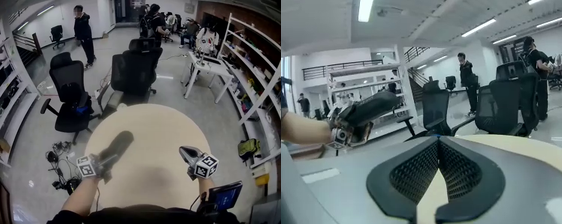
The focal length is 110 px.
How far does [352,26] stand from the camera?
6.760 feet

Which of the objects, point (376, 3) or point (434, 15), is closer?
point (376, 3)

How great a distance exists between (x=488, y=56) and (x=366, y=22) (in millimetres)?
4759

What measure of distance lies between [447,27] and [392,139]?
12.301 ft

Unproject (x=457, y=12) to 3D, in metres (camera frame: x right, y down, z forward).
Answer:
(0.905, -2.586, 2.112)

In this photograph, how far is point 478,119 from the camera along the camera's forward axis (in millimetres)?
1156

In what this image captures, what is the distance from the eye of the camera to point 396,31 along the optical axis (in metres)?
2.843

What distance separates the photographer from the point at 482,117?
1124 mm

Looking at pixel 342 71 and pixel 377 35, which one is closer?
pixel 342 71

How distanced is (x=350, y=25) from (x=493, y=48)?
18.747 ft

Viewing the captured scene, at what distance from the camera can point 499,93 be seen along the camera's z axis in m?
0.938

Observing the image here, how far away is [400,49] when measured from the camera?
3351mm

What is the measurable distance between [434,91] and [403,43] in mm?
2878

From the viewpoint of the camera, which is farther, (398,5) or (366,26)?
(366,26)

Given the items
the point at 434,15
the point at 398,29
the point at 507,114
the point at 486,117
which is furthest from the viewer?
the point at 398,29

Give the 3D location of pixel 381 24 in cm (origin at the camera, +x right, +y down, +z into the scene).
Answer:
(-110.7, -216.0, 230.1)

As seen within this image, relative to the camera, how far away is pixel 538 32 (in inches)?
102.61

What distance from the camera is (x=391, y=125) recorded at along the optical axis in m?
3.285

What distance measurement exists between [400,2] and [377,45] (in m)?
1.768

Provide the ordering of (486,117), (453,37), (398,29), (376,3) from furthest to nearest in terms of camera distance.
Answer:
(453,37)
(398,29)
(376,3)
(486,117)

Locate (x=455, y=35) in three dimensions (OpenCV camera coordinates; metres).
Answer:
(1.290, -3.015, 3.672)

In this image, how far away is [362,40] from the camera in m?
2.776

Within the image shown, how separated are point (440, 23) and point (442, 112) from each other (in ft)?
9.474
